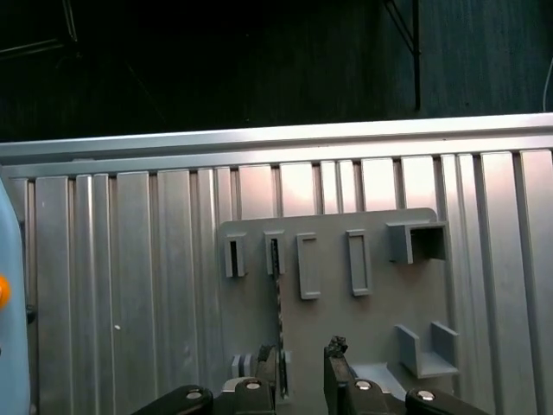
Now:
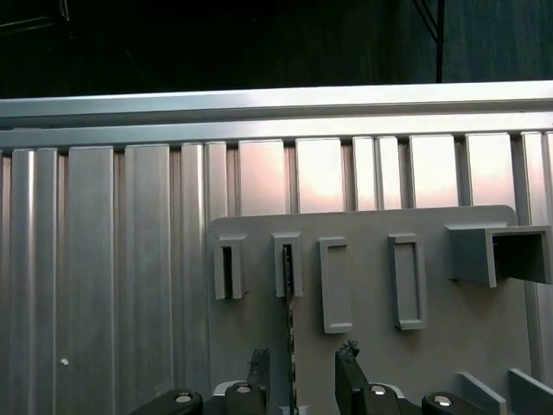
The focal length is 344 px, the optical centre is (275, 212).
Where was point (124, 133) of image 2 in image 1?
[156, 162]
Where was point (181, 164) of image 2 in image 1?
[198, 183]
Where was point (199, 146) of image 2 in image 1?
[210, 170]
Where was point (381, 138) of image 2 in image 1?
[341, 161]
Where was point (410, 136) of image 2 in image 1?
[362, 159]
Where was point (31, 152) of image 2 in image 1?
[89, 177]
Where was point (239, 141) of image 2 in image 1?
[239, 166]
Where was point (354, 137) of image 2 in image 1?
[321, 161]
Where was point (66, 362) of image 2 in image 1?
[118, 327]
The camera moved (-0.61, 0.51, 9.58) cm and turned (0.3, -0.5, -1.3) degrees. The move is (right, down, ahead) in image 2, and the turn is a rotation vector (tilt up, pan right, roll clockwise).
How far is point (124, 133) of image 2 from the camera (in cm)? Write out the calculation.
Same point in image 1: (156, 162)
Lens distortion: small
Without the rotation = (156, 162) rotated by (-0.3, 0.5, 1.3) degrees = (161, 161)
Parallax in x = 161 - 124 = 37 px
Pixels from centre = 161 - 275 = -114 px
Depth = (focal length * move right - pixels from centre * move ahead) / parallax = (344 * (-0.61) - (-114) * 9.58) / 37 = (-209.84 - (-1092.12)) / 37 = 882.28 / 37 = 23.8 cm
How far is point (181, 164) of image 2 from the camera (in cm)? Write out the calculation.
Same point in image 1: (198, 183)
Lens distortion: small
Without the rotation = (198, 183) rotated by (-0.3, 0.5, 1.3) degrees = (202, 183)
Parallax in x = 202 - 181 = 21 px
Pixels from centre = 202 - 275 = -73 px
Depth = (focal length * move right - pixels from centre * move ahead) / parallax = (344 * (-0.61) - (-73) * 9.58) / 21 = (-209.84 - (-699.34)) / 21 = 489.5 / 21 = 23.3 cm
